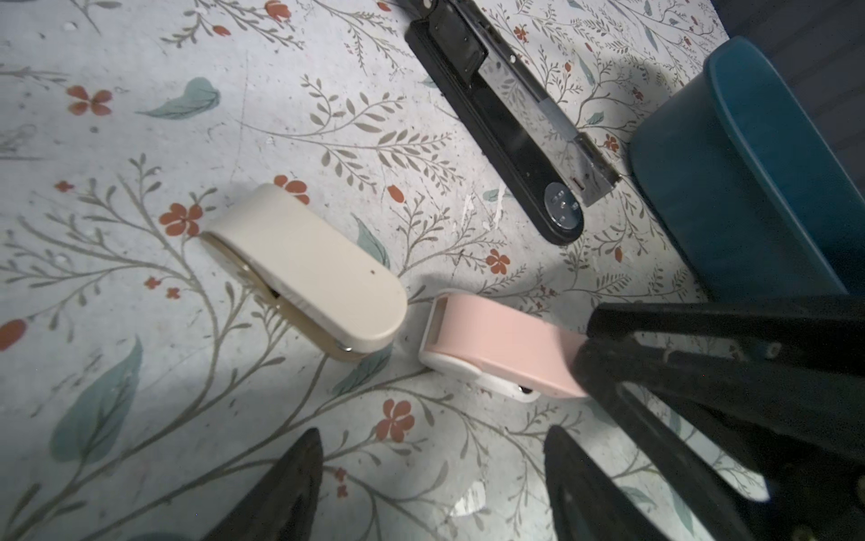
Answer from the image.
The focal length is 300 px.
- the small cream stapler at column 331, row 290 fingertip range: 0.054 m
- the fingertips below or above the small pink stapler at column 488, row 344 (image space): below
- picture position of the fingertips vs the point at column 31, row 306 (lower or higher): lower
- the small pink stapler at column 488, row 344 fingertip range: 0.036 m
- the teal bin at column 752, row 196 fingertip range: 0.234 m
